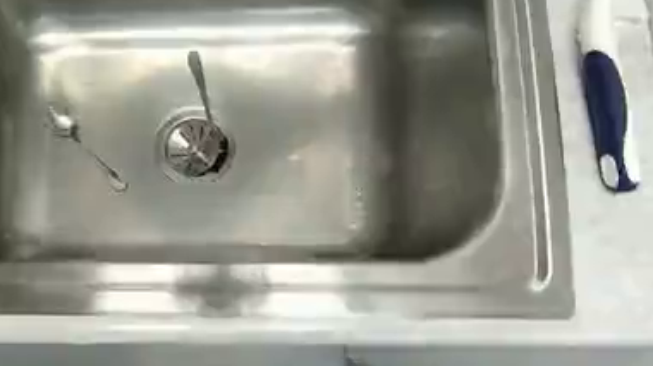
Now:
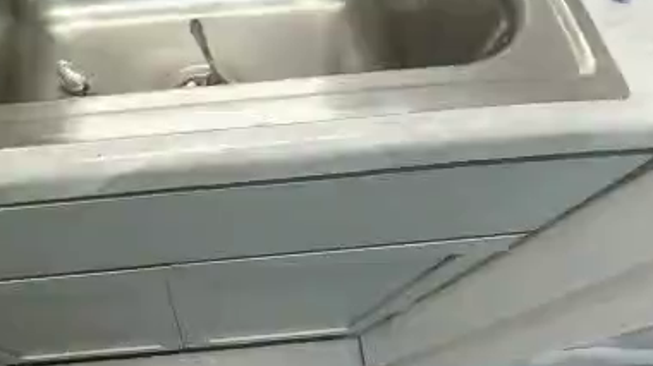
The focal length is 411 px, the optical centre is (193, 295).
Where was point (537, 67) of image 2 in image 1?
[491, 275]
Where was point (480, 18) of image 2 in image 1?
[468, 168]
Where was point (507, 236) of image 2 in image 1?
hidden
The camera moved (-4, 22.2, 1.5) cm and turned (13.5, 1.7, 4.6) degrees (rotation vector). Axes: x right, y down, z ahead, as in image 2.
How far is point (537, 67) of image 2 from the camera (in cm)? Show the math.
In image 1: (491, 275)
Lens distortion: too large to triangulate
Depth by eye ≈ 31.6 cm
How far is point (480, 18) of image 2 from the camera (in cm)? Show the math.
In image 1: (468, 168)
Lens distortion: too large to triangulate
Depth by eye ≈ 38.7 cm
